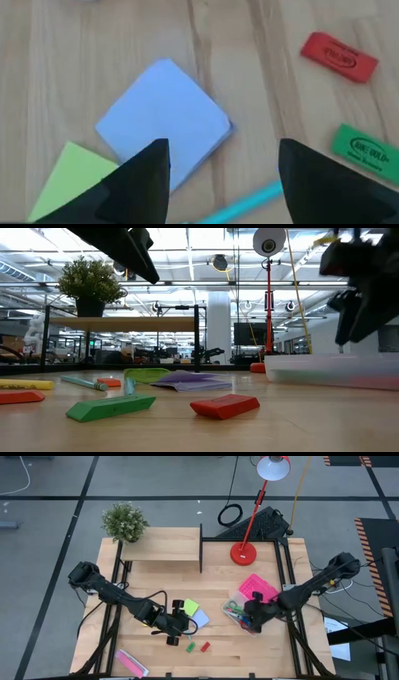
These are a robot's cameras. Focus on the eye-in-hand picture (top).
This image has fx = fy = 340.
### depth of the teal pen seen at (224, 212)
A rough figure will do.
0.21 meters

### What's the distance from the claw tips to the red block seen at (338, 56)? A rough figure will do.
0.16 meters

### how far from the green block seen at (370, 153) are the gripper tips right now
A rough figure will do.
0.14 meters

